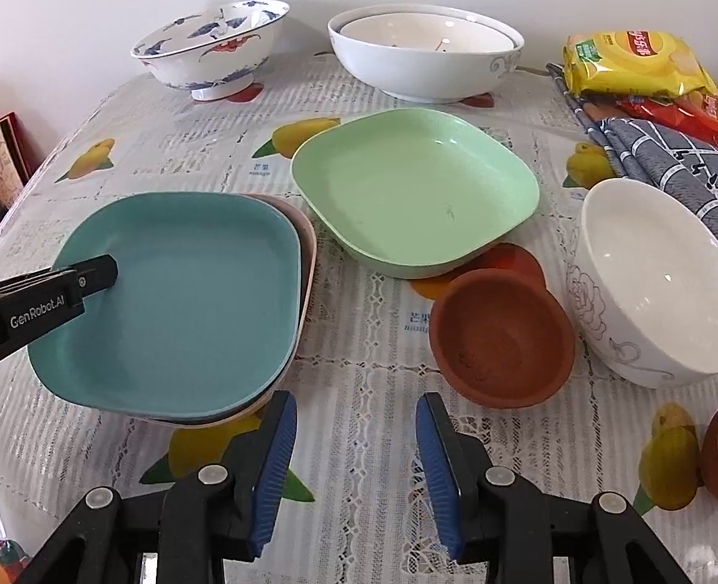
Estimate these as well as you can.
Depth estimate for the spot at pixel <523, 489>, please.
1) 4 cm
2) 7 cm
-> 2)
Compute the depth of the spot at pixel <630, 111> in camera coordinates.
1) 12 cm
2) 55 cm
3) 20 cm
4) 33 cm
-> 4)
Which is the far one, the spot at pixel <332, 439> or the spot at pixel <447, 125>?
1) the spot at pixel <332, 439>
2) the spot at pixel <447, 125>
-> 2)
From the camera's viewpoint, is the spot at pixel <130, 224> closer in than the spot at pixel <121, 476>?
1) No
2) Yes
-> 1)
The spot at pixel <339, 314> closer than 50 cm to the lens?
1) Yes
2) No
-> 1)
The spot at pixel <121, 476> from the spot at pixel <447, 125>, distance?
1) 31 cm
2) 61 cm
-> 1)
